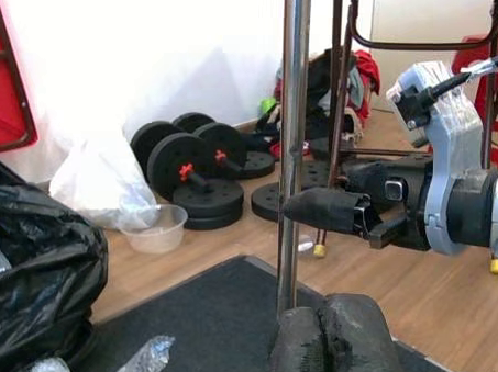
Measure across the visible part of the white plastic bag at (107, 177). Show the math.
Real size ≈ 24.6 cm
Endpoints: (68, 154), (154, 206)
Apparent size = sqrt((154 - 68)^2 + (206 - 154)^2) = 100 px
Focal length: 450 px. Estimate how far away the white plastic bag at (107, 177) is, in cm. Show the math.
Distance from the camera = focal length * real size / apparent size = 450 * 24.6 / 100 = 110.7 cm
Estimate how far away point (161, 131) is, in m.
1.300
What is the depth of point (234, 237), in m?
1.124
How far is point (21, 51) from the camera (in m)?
1.112
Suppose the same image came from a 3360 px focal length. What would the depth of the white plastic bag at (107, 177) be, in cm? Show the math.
Distance from the camera = focal length * real size / apparent size = 3360 * 24.6 / 100 = 826.6 cm
